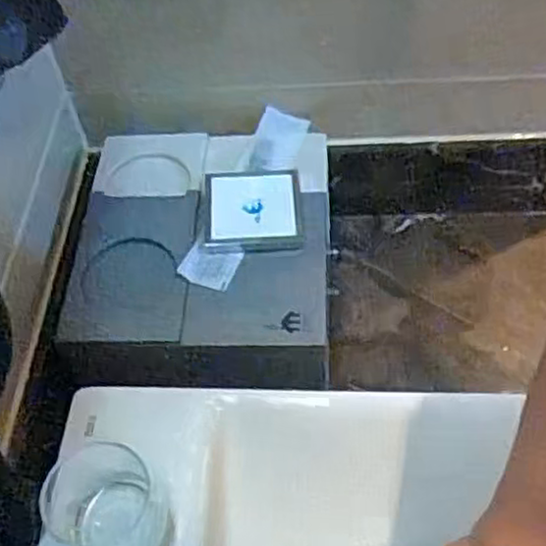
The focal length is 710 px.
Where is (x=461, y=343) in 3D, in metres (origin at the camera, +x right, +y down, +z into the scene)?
(0.195, 0.073, 0.736)

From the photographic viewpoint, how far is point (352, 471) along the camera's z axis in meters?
0.548

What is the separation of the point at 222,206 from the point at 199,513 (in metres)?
0.273

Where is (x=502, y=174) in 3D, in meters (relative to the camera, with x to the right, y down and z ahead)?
(0.256, -0.110, 0.806)

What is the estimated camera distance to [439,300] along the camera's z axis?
77.6 centimetres

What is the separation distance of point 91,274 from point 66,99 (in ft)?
0.642

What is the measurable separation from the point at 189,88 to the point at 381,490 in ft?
1.398

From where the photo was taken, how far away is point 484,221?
83.9 centimetres

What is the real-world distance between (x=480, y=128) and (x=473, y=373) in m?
0.260

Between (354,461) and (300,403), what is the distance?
6.2 cm

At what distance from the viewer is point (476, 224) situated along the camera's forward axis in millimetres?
841

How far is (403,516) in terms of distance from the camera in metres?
0.542

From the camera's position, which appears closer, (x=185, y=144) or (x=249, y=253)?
(x=249, y=253)

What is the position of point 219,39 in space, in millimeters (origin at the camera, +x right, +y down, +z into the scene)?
(-50, -216, 672)

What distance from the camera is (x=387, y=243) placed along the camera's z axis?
0.851 metres

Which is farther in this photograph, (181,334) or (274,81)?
(274,81)

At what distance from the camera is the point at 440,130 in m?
0.769

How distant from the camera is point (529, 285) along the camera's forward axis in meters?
0.777

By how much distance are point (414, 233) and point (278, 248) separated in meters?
0.270

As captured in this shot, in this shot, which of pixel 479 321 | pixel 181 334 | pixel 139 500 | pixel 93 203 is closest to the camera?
pixel 139 500

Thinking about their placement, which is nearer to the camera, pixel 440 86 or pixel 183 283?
pixel 183 283

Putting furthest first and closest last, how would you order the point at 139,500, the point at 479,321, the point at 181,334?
the point at 479,321, the point at 181,334, the point at 139,500

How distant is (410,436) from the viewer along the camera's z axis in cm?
54.6
